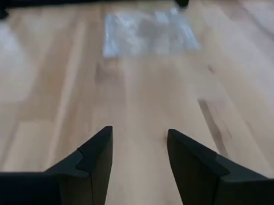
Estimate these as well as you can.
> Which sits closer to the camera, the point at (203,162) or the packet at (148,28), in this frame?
The point at (203,162), by the look of it.
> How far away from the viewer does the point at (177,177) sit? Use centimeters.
It's about 9.0 centimeters away.
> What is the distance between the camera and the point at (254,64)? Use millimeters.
289 millimeters, roughly.
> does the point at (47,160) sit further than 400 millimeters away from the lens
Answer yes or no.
no
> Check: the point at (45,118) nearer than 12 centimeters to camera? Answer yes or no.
no
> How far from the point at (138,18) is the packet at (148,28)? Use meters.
My estimate is 0.042 meters.
